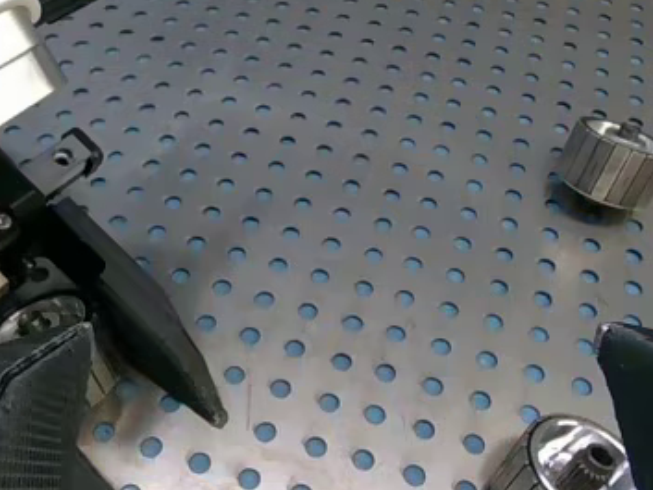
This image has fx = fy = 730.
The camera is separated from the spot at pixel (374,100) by 31.5 centimetres.
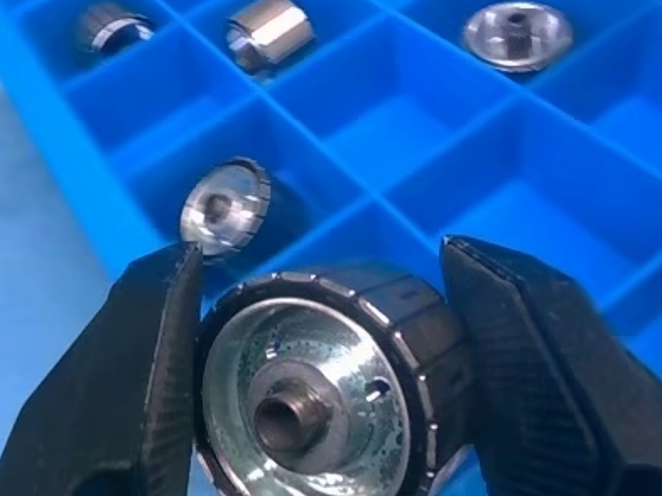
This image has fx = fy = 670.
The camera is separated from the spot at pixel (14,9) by 23.5 centimetres.
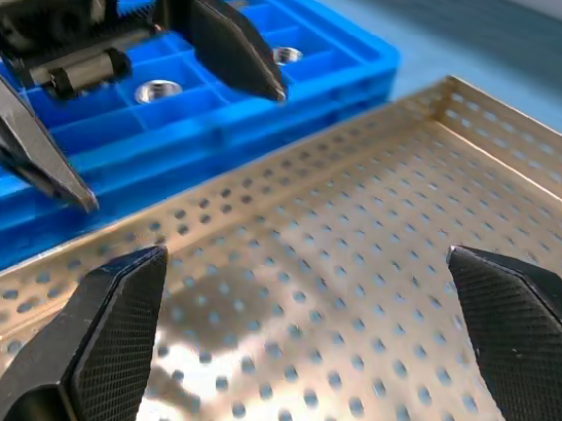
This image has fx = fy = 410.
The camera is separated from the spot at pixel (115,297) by 7.0 centimetres.
